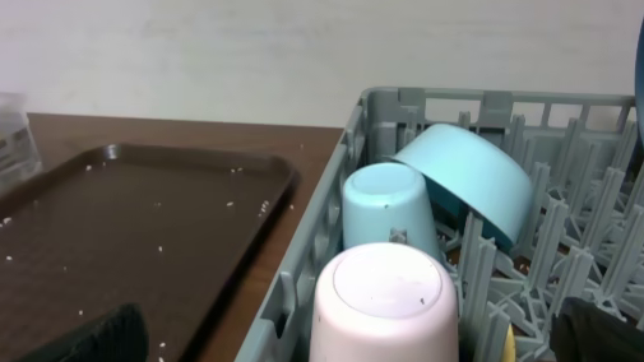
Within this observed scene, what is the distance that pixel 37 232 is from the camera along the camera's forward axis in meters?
0.43

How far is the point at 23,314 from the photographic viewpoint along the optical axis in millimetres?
333

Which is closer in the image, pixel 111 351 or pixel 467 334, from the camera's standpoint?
pixel 111 351

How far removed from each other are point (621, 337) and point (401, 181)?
206 mm

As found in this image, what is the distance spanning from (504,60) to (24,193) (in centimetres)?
60.5

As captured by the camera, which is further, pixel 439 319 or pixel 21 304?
pixel 21 304

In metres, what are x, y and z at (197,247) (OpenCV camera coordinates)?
(-0.116, 0.063, 0.393)

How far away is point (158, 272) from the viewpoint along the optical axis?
0.37m

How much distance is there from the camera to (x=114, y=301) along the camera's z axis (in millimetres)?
340

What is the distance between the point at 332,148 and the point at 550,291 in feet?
1.10

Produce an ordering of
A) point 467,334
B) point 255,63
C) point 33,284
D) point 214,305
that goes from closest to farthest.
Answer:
point 467,334, point 214,305, point 33,284, point 255,63

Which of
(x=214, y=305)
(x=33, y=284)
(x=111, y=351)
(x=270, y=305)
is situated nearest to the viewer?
(x=111, y=351)

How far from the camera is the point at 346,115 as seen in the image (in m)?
0.62

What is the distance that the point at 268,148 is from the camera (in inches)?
22.70

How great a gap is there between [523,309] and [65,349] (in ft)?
0.98

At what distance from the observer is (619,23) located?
48.1 cm

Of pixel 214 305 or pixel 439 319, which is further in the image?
pixel 214 305

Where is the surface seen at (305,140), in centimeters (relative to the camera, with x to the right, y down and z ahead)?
(-2.3, -5.7, 59.6)

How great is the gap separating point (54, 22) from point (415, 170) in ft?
2.11

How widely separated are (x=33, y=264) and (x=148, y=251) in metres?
0.10

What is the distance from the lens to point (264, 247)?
39.1cm

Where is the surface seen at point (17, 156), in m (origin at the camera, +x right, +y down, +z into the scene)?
(-0.359, -0.029, 0.503)

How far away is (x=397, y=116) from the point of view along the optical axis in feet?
1.58
